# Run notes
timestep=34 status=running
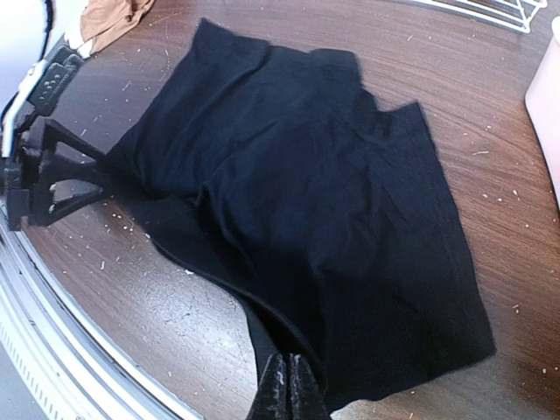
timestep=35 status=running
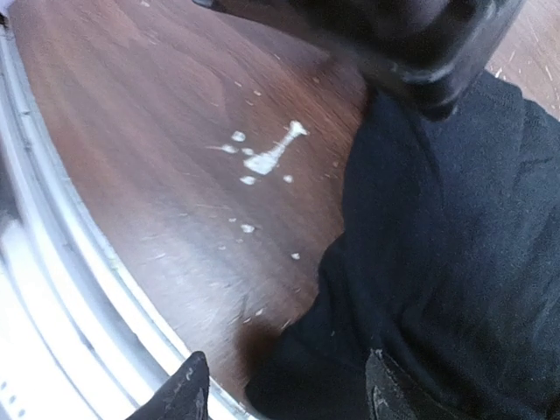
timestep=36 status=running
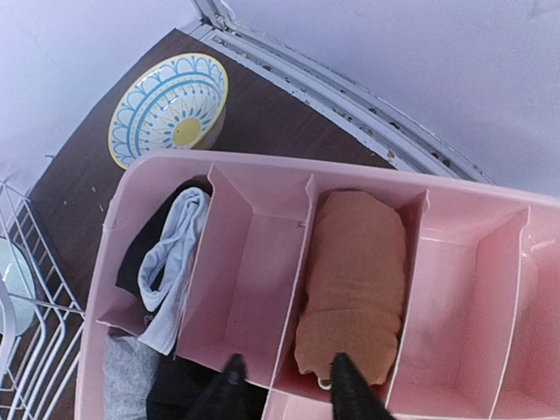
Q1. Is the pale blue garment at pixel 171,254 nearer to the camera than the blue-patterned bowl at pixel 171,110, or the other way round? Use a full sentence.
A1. Of the blue-patterned bowl at pixel 171,110 and the pale blue garment at pixel 171,254, the camera is closer to the pale blue garment.

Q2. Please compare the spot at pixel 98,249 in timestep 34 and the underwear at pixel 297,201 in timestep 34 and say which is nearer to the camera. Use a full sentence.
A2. Between the spot at pixel 98,249 in timestep 34 and the underwear at pixel 297,201 in timestep 34, the one closer to the camera is the underwear at pixel 297,201 in timestep 34.

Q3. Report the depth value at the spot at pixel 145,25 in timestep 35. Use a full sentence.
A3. The estimated depth of the spot at pixel 145,25 in timestep 35 from the camera is 15.0 cm.

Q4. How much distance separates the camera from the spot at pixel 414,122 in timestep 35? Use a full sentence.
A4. Along the camera's viewing axis, the spot at pixel 414,122 in timestep 35 is 13.5 cm out.

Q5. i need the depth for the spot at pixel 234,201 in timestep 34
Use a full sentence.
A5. The z-distance from the camera to the spot at pixel 234,201 in timestep 34 is 21.7 cm.

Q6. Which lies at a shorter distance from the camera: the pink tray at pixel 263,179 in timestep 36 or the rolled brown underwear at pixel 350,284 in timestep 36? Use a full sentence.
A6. Of the pink tray at pixel 263,179 in timestep 36 and the rolled brown underwear at pixel 350,284 in timestep 36, the camera is closer to the rolled brown underwear.

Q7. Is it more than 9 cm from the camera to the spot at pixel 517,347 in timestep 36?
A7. yes

